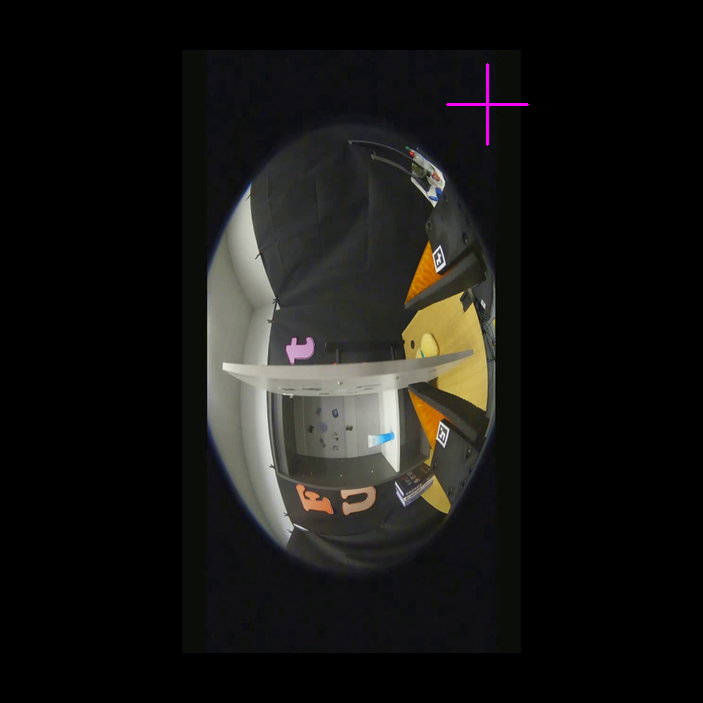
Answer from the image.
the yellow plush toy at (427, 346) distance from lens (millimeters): 732
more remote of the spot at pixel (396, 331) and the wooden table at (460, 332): spot at pixel (396, 331)
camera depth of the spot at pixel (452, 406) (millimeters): 78
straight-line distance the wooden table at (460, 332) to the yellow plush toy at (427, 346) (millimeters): 244
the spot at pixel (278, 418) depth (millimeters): 577
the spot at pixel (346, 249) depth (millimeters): 877
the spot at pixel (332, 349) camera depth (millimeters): 1093
